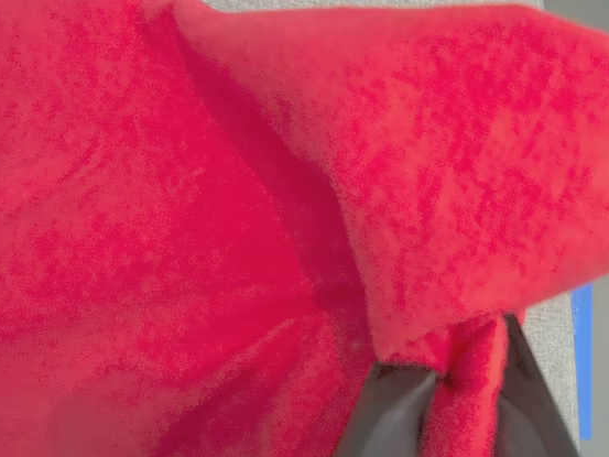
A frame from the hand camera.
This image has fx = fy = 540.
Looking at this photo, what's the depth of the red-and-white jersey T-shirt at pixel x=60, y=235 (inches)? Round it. I'd estimate 6 in.
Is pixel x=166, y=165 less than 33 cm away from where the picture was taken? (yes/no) yes
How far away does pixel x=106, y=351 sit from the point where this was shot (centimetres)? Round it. Roughly 15 cm from the viewpoint.
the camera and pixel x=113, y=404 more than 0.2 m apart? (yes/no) no
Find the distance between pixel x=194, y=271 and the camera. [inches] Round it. Maybe 6 in.
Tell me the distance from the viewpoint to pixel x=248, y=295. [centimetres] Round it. I'd estimate 15 cm.
